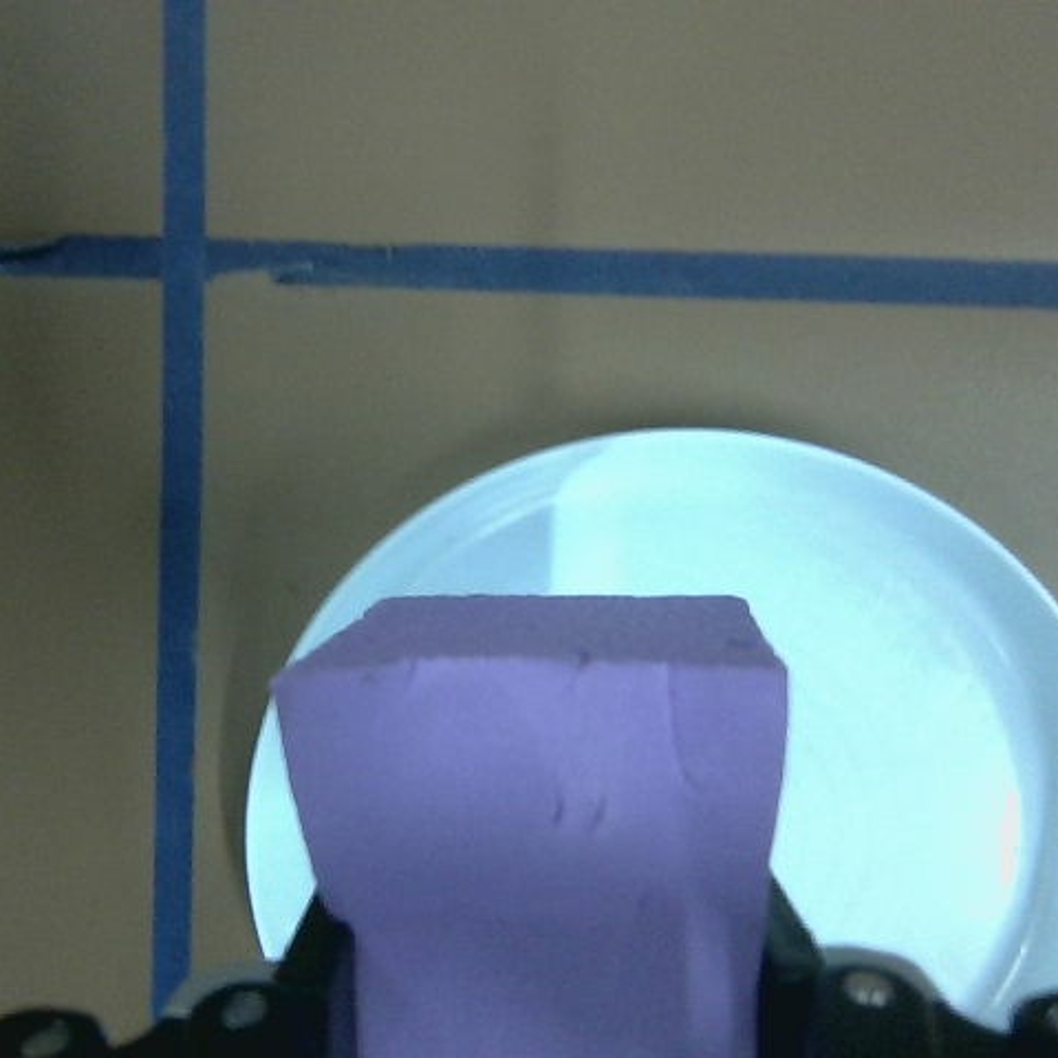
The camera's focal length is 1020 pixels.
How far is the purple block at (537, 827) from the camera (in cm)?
12.2
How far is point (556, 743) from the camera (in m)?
0.118
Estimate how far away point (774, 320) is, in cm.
21.8
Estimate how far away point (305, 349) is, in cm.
23.1
